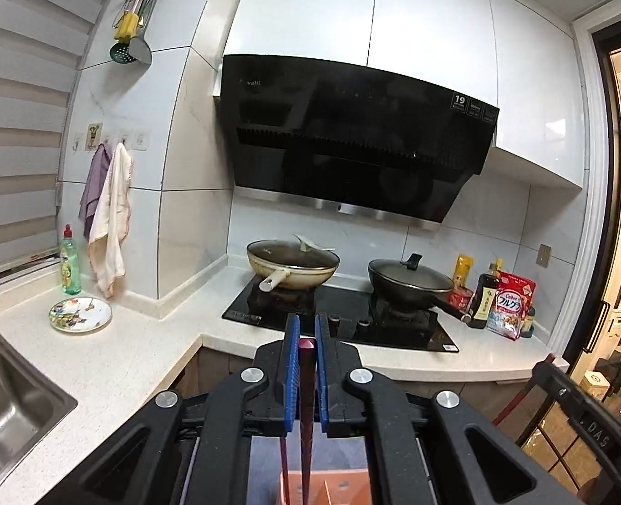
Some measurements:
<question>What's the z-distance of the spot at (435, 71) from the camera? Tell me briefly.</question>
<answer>About 26.7 inches from the camera.</answer>
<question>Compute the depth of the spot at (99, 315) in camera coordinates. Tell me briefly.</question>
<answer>The spot at (99, 315) sits about 23.7 inches away.</answer>
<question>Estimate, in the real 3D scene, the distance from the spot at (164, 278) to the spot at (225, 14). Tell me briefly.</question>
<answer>That's roughly 33.8 inches.</answer>
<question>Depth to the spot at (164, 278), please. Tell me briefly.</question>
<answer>That's 28.3 inches.</answer>
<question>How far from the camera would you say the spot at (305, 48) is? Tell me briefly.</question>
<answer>27.2 inches, roughly.</answer>
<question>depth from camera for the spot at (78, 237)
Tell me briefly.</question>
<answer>I'd say 26.4 inches.</answer>
